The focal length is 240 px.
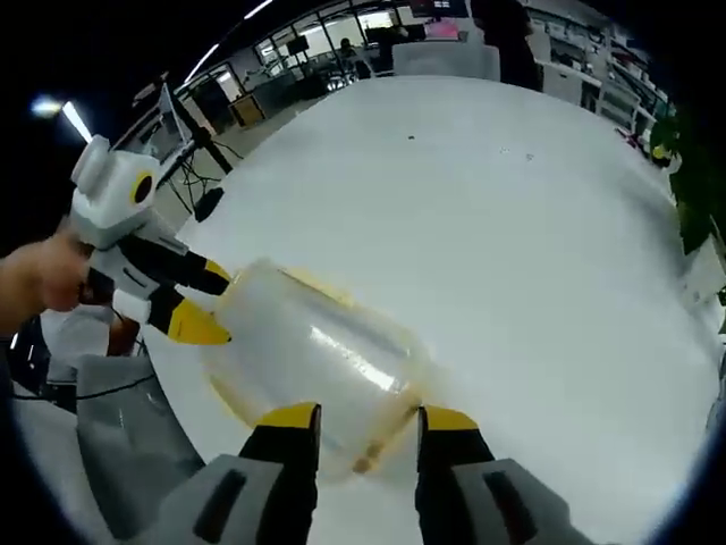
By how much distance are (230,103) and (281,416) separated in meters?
5.289

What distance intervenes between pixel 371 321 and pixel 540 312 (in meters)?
0.162

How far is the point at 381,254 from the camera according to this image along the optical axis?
255 millimetres

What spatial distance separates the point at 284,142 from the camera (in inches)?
20.61

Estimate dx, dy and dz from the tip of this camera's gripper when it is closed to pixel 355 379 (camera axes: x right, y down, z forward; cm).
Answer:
(-1.8, 2.1, 6.7)

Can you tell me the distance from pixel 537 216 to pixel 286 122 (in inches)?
150.83

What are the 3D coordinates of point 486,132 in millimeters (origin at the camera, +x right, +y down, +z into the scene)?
(223, -288, 325)

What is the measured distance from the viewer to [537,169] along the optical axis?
0.835 ft

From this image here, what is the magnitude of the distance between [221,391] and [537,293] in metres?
0.353

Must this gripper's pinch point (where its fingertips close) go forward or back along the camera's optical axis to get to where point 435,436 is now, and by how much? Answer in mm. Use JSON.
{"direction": "back", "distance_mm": 51}

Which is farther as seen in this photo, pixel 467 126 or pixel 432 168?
pixel 467 126

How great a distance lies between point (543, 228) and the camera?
0.695ft

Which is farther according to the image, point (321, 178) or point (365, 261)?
point (321, 178)

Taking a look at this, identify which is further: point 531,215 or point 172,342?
point 172,342

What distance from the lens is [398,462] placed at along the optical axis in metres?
0.156

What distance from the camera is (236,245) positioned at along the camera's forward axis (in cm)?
34.6

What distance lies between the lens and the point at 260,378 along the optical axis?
0.712 ft

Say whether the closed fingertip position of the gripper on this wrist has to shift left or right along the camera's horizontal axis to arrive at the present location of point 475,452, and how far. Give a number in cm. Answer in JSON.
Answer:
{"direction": "right", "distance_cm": 2.6}

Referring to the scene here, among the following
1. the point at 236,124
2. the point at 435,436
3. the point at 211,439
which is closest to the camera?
the point at 435,436

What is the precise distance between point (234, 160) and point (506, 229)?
3.348 meters

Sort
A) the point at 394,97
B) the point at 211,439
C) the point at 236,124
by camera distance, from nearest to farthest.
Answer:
the point at 211,439 < the point at 394,97 < the point at 236,124

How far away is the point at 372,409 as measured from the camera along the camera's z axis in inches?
7.12

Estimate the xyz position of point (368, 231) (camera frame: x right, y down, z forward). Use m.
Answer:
(0.005, -0.070, 0.277)

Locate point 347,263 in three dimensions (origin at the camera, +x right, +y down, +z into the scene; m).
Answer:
(-0.018, -0.029, 0.262)

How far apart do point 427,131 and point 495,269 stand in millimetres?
316

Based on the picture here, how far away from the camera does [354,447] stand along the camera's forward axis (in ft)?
0.556

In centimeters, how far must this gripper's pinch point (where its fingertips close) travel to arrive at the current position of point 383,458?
8.8
